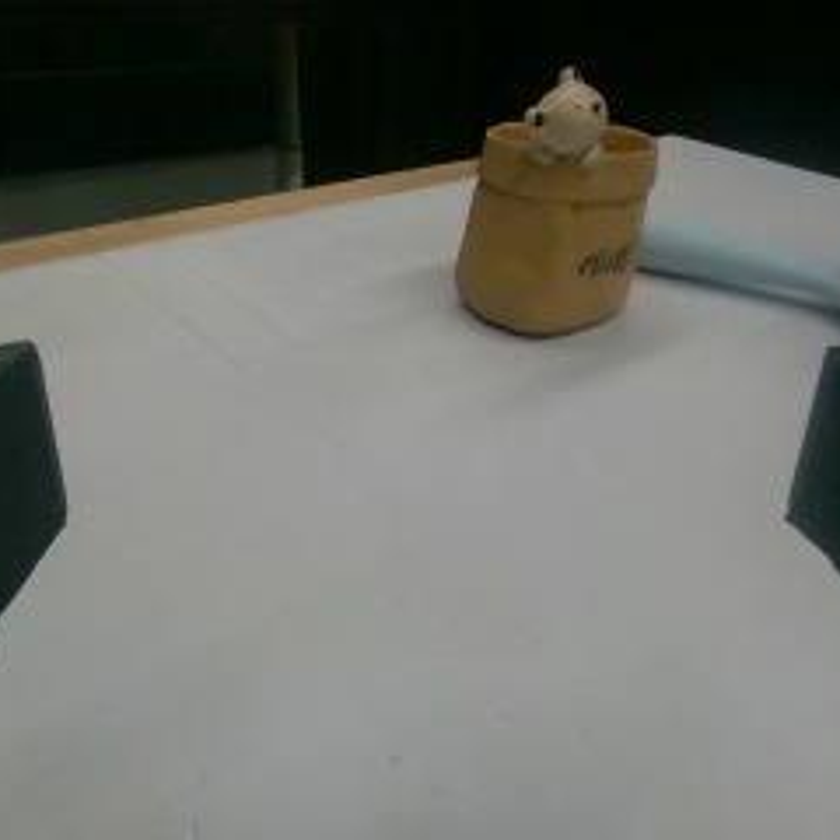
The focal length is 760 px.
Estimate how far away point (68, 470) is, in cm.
24.2
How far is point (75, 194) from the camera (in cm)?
164.3
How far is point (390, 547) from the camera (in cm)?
21.8
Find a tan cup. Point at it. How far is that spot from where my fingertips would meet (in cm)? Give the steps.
Where the fingertips would meet: pixel (423, 388), depth ≈ 10.8 cm
Tan cup: pixel (551, 243), depth ≈ 31.1 cm
Ahead = object depth - fingertip depth = 31.1 - 10.8 = 20.3 cm
Right of the fingertips ≈ 6.1 cm
Down from the fingertips ≈ -6.8 cm
Distance = √(ahead² + right² + down²) = √(20.3² + 6.1² + (-6.8)²) = 22.3 cm
